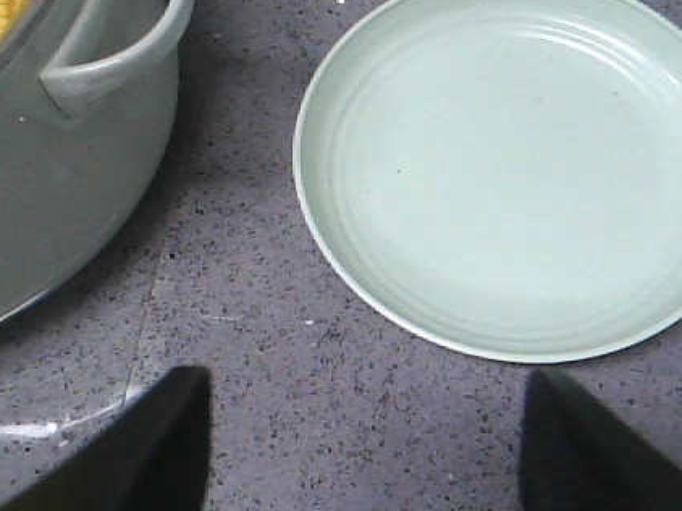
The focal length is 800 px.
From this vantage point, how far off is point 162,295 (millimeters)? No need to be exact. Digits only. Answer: 356
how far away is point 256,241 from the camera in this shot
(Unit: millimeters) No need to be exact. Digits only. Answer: 363
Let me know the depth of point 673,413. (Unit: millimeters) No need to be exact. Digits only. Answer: 320
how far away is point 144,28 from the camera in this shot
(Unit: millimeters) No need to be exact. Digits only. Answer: 306
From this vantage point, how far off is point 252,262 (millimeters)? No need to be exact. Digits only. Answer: 359
